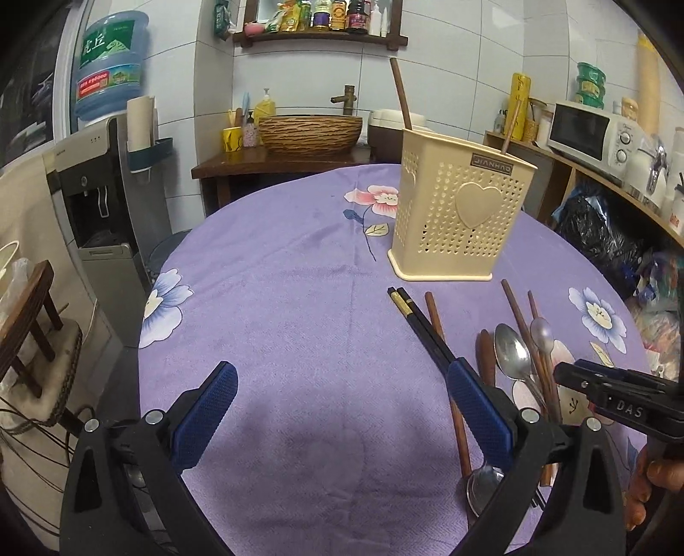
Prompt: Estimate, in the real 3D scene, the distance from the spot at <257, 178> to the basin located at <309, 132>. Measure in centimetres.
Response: Approx. 27.3 cm.

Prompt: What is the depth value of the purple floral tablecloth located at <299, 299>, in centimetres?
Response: Approx. 24.6 cm.

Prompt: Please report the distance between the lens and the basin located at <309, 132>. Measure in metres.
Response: Approx. 0.718 m.

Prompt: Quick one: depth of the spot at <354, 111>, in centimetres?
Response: Approx. 102.8 cm.

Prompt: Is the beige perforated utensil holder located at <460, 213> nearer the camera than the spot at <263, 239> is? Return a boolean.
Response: True

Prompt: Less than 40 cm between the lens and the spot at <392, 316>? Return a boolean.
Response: True

